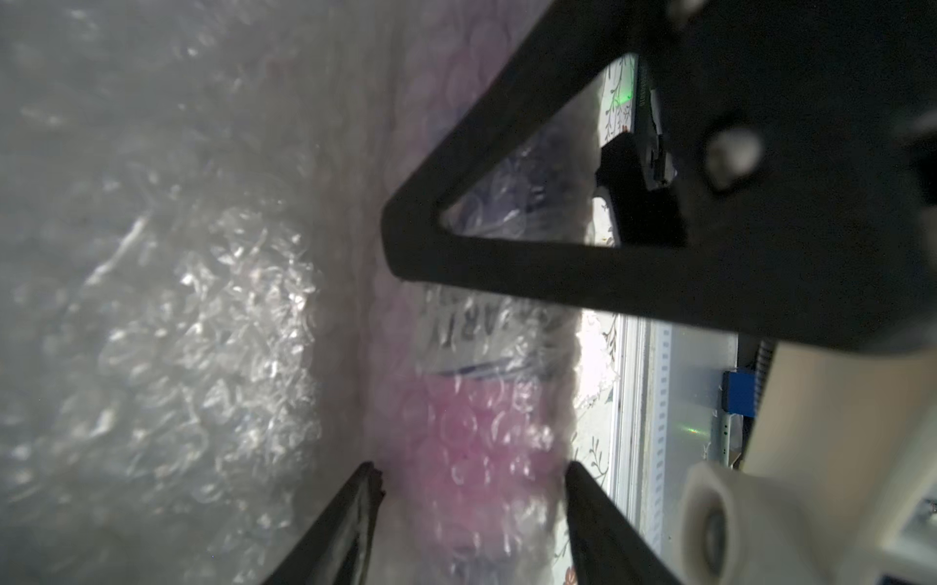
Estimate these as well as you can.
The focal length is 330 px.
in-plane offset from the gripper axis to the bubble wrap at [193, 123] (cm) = left: 7, then up: 9
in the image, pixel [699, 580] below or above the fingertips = below
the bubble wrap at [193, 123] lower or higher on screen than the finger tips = higher
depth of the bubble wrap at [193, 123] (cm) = 8
